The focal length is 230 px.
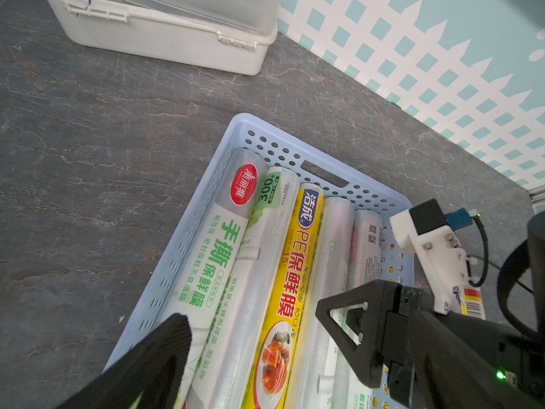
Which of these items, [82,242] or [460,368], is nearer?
[460,368]

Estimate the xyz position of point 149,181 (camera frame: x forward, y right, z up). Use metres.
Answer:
(0.285, -0.143, 0.026)

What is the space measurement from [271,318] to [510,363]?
183 mm

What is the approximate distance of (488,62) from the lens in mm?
402

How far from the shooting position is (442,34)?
0.395 m

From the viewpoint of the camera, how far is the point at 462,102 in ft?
1.572

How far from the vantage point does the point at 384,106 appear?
48.6 centimetres

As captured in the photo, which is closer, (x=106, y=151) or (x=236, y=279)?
(x=236, y=279)

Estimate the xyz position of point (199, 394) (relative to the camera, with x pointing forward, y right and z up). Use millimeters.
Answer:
(201, -59, -148)

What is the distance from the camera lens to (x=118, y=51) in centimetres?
32.7

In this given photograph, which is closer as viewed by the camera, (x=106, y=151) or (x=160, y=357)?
(x=160, y=357)

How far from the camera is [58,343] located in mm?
219

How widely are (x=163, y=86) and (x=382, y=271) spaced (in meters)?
0.386

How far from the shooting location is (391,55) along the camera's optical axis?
1.485 ft

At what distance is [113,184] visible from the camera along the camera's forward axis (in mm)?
273

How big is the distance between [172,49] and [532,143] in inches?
31.79

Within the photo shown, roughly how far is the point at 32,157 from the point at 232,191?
0.204m

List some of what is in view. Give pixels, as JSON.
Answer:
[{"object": "blue basket", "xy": [185, 241]}]
